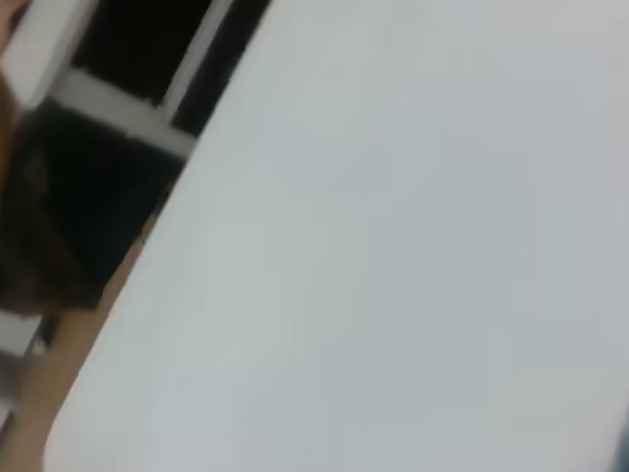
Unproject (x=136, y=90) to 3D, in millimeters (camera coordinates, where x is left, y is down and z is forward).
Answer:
(243, -198, 1519)

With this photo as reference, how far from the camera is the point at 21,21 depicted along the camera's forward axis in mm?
1552

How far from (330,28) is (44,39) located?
2.962 ft

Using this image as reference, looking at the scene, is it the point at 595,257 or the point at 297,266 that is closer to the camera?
the point at 595,257

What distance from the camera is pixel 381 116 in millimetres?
531

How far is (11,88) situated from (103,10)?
162 mm

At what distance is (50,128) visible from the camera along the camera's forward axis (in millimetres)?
1727

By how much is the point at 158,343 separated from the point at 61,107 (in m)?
0.886

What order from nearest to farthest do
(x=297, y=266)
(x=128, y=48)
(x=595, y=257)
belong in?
(x=595, y=257)
(x=297, y=266)
(x=128, y=48)

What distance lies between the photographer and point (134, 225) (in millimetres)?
1866

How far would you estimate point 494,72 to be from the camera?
18.87 inches

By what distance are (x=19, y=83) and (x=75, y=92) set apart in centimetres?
8.5

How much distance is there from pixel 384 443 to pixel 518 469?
2.80 inches

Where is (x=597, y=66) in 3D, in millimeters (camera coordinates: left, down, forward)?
(-107, -64, 434)

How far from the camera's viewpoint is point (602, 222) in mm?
391

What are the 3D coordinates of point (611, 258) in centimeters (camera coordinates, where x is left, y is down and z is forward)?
(-10.0, 0.8, 38.0)

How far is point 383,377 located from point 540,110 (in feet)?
0.402

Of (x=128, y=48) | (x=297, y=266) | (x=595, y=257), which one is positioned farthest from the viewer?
(x=128, y=48)

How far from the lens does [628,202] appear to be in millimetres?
387

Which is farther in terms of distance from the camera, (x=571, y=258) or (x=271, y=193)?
(x=271, y=193)

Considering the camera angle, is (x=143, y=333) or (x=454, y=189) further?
(x=143, y=333)

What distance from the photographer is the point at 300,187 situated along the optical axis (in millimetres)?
561

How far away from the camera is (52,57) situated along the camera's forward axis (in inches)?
54.77
